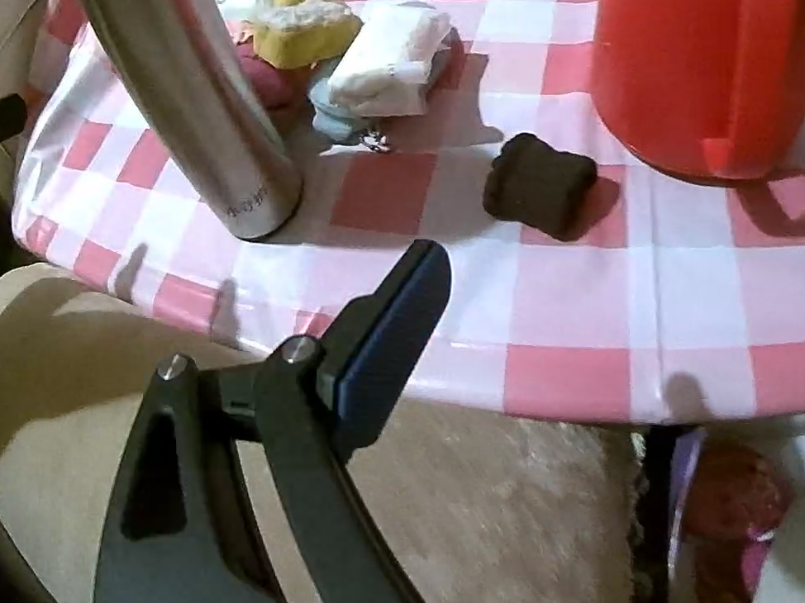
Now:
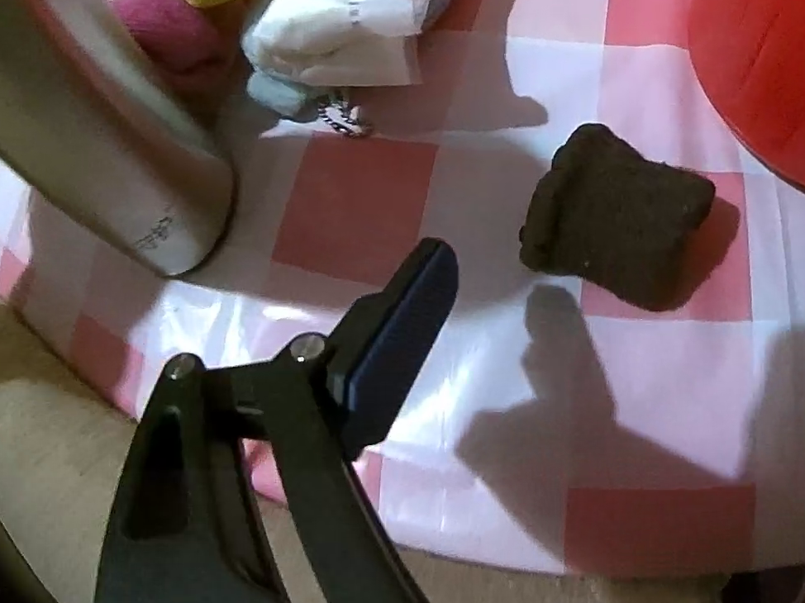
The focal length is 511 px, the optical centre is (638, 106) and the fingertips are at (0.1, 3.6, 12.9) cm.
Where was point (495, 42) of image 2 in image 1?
[471, 96]
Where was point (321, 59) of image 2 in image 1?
[369, 99]
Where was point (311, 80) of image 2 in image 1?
[362, 112]
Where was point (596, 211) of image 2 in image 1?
[524, 175]
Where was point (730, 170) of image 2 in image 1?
[617, 163]
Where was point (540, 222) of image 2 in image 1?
[492, 184]
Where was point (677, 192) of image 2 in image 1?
[570, 163]
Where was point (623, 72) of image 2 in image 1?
[551, 109]
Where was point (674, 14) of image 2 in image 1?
[587, 73]
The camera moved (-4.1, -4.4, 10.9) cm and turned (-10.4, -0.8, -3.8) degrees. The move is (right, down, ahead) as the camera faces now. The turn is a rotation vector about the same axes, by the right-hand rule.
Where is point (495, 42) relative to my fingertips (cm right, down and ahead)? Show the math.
In image 1: (471, 96)
Lens distortion: small
Corrected for the turn = (471, 96) rotated by (10.4, 0.8, 3.8) degrees = (479, -9)
Parallax in y = -9 - 42 = -51 px
Pixels from centre = -9 - 106 = -115 px
Depth = (focal length · move down - pixels from centre · move ahead) / parallax = (511 · (-4.4) - (-115) · 10.9) / (-51) = (-2248.4 - (-1253.5)) / (-51) = -994.9 / (-51) = 19.5 cm
Right of the camera ≈ -5.7 cm
Down from the camera ≈ -2.6 cm
Offset = (right, down, depth) - fingertips = (-5.7, -2.6, 19.5) - (0.1, 3.6, 12.9) = (-5.8, -6.2, 6.6) cm
Would closing now pinch that exact spot? no
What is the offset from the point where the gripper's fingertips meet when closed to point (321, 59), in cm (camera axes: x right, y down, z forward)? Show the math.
In image 1: (369, 99)
Lens distortion: significant, but it mostly cancels in the depth
Corrected for the turn = (369, 99) rotated by (10.4, 0.8, 3.8) degrees = (376, -13)
Parallax in y = -13 - 59 = -72 px
Pixels from centre = -13 - 106 = -119 px
Depth = (focal length · move down - pixels from centre · move ahead) / parallax = (511 · (-4.4) - (-119) · 10.9) / (-72) = (-2248.4 - (-1297.1)) / (-72) = -951.3 / (-72) = 13.2 cm
Right of the camera ≈ -9.6 cm
Down from the camera ≈ -1.4 cm
Offset = (right, down, depth) - fingertips = (-9.6, -1.4, 13.2) - (0.1, 3.6, 12.9) = (-9.7, -5.0, 0.3) cm
Would closing now pinch that exact spot? no
